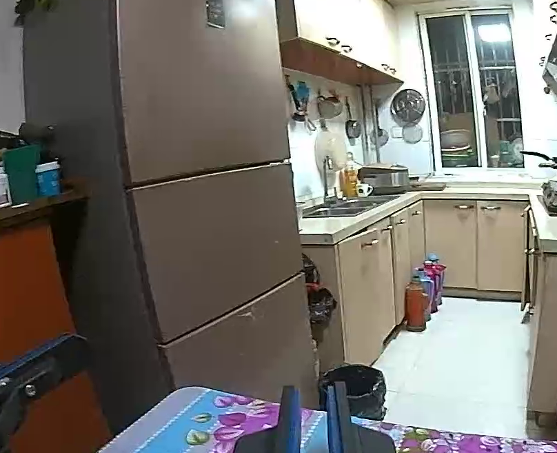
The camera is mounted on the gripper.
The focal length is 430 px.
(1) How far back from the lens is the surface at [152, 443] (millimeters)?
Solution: 573
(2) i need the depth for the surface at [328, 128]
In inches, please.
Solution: 112.3
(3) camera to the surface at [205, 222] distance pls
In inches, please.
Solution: 38.7
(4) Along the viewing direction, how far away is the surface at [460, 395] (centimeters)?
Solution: 171.2
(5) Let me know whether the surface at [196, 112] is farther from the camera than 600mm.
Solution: Yes.
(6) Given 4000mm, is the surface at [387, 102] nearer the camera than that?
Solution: Yes.
